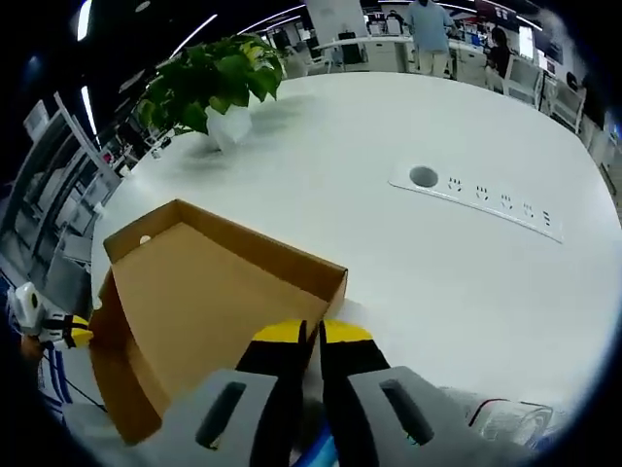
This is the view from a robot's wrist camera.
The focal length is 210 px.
In the depth comparison of point <431, 375> and point <439, 166>, the closer one is point <431, 375>.
The camera is separated from point <307, 391> by 14 centimeters.
Going straight from point <223, 312> to point <457, 114> covers 55 centimeters.
